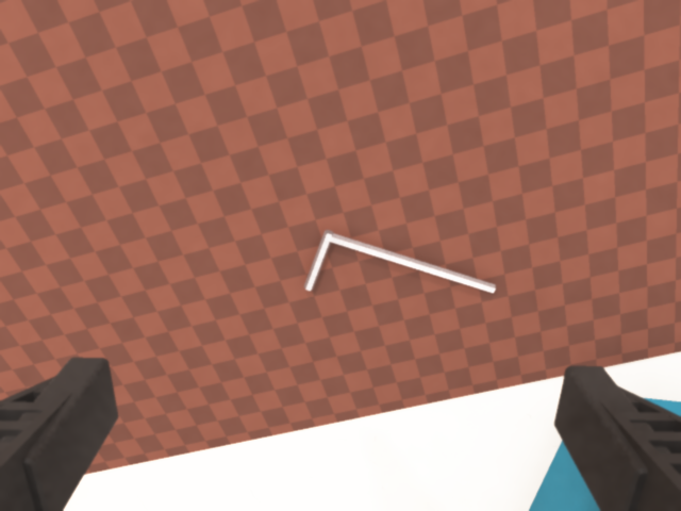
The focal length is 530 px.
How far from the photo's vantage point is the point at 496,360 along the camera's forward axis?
234mm

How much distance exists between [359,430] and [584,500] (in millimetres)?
105

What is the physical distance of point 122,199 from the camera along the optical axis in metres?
0.198

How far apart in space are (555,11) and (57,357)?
24.0cm

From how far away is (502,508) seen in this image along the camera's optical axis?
0.286 meters

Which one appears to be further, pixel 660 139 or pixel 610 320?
pixel 610 320

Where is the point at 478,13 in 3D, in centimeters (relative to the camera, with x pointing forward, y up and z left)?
(16.7, 7.7, -4.4)

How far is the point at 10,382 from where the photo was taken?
242mm

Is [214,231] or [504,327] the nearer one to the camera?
[214,231]

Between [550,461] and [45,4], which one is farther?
[550,461]

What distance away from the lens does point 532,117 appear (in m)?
0.183

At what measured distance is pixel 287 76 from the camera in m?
0.176

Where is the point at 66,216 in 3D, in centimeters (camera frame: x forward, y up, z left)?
(20.2, 1.5, 10.5)

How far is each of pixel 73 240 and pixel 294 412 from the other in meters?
0.123

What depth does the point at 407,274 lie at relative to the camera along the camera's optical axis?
0.699ft

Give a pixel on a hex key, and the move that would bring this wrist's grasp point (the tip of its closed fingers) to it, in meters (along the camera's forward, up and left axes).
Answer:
[386, 256], offset (0.096, 0.028, -0.019)

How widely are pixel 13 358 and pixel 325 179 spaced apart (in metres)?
0.164

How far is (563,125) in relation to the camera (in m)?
0.184
